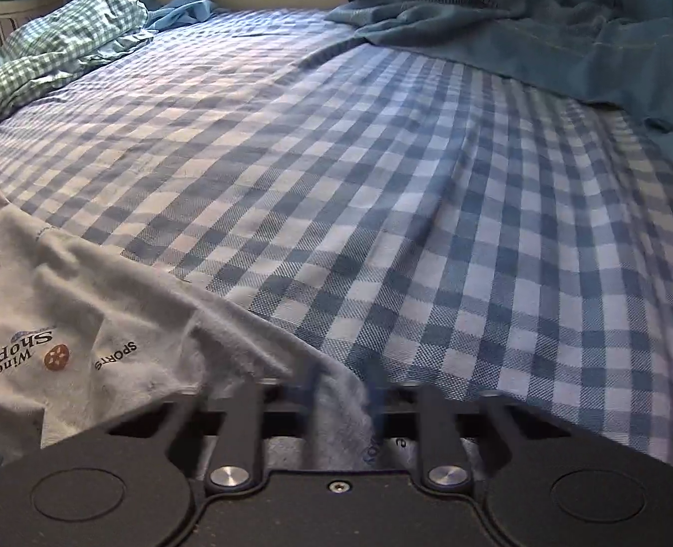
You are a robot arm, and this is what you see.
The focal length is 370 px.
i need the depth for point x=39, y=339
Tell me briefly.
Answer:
6.8 inches.
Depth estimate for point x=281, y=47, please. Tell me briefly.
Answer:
Around 22.5 inches.
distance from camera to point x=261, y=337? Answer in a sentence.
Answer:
Point x=261, y=337 sits about 7.1 inches away.
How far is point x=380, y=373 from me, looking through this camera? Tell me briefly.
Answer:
6.6 inches, roughly.
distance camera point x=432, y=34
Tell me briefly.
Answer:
About 22.0 inches.
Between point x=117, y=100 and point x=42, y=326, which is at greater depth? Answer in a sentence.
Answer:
Point x=117, y=100 is the more distant one.
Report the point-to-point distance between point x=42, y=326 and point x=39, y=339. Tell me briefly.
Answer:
About 0.5 inches.
